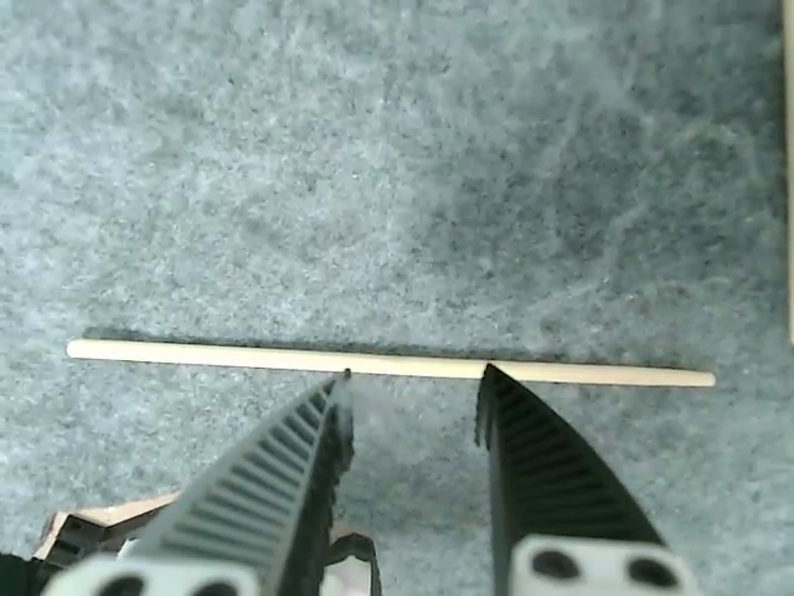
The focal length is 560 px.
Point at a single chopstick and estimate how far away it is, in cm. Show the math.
Pixel: (372, 360)
Endpoints: (67, 348), (715, 381)
Size in the image = √((715 - 67)² + (381 - 348)²) = 649 px
True size ≈ 20.0 cm
Depth = focal length · true size / size in the image = 560 · 20.0 / 649 = 17.3 cm
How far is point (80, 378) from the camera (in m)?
0.178
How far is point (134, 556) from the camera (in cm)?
7.6
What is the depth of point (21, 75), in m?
0.133
